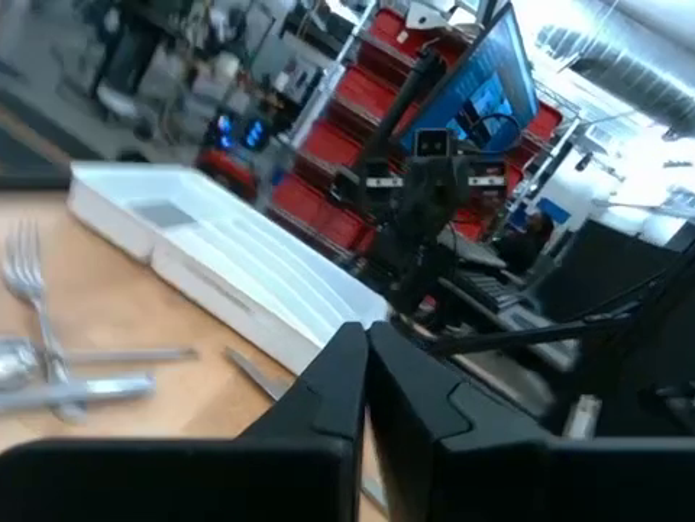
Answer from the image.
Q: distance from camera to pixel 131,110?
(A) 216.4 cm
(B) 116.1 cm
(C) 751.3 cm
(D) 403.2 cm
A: D
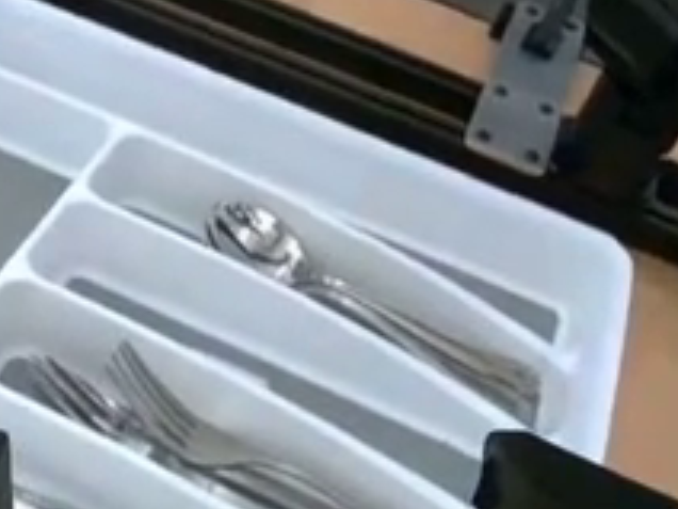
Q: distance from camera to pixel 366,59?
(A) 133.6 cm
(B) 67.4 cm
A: B
